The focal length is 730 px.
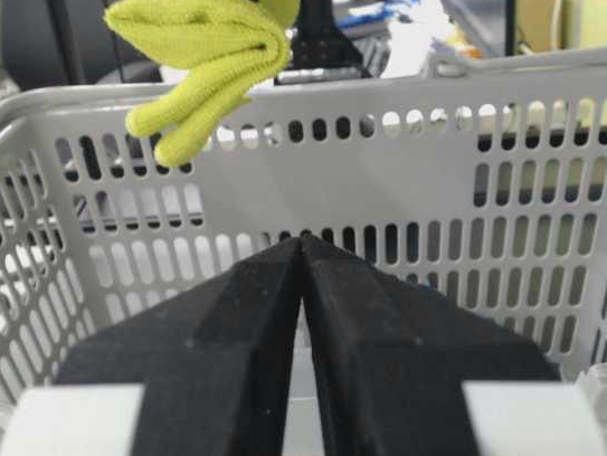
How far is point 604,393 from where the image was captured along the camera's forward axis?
214mm

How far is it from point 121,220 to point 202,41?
0.182m

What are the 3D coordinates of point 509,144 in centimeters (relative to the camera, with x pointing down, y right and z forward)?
(-4.7, 11.7, 41.6)

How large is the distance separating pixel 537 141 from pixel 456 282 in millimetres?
106

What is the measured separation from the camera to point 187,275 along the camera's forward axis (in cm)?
46.5

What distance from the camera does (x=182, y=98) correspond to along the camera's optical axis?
32.2cm

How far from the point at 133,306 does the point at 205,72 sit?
217 mm

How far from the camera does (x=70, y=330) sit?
17.65 inches

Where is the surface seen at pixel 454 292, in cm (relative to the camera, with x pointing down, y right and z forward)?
(4.1, 9.7, 47.1)

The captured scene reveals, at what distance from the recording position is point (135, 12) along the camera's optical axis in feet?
1.025

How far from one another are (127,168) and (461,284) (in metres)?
0.226

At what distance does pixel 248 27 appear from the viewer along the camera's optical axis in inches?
12.47

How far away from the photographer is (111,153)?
1.408 ft

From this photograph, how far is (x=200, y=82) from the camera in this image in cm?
32.1

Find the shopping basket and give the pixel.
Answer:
[474, 164]
